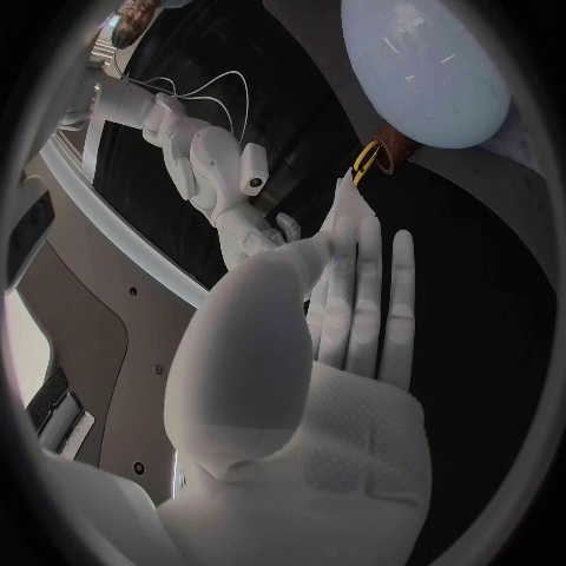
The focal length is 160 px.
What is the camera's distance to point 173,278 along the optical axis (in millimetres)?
1282

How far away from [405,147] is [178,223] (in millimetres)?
1516

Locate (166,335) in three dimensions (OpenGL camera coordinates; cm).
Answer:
(-94.8, -33.0, -105.1)

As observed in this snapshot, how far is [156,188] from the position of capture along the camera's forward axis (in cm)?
98.8

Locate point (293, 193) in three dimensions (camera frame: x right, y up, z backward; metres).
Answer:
(0.057, 0.504, -1.042)

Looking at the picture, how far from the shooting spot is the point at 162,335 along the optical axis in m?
1.017

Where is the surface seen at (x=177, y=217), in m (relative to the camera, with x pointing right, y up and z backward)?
(-0.920, 0.458, -1.141)

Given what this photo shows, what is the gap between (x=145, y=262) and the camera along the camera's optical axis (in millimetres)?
1124

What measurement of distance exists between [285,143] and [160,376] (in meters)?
1.545

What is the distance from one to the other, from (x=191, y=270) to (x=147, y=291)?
18.43 inches

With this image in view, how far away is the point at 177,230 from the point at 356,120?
1.451 metres

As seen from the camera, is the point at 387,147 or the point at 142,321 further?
the point at 142,321

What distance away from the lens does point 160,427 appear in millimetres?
705

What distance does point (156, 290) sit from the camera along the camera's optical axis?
44.09 inches

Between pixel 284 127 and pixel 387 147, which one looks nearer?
pixel 387 147

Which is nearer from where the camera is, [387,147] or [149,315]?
[387,147]

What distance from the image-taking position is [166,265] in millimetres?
1271

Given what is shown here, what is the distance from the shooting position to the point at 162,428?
27.85 inches

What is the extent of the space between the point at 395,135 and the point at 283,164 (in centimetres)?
85.7

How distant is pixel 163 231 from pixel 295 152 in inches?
50.24

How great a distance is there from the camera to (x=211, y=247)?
128.2 cm
